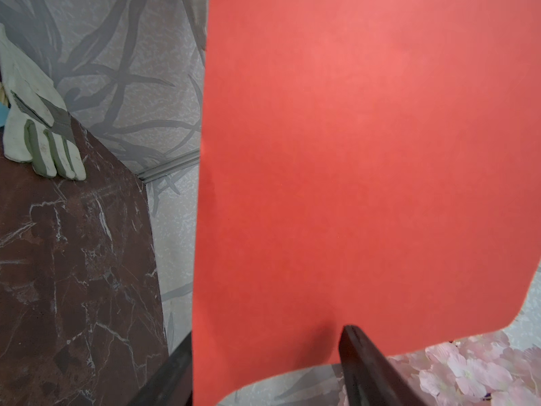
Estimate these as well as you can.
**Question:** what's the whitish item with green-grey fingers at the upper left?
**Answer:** It's a work glove.

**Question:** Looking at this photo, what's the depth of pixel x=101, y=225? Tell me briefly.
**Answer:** Pixel x=101, y=225 is at a depth of 48 centimetres.

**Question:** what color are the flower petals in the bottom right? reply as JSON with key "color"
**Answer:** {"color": "pale pink"}

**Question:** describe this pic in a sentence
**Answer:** A big red sheet fills much of the view between dark gripper fingertips, with a glove on a dark brown marbled surface at left, leaf-patterned wallpaper behind and pale pink flowers at lower right.

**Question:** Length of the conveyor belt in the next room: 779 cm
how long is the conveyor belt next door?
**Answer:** The conveyor belt in the next room is 779 cm long.

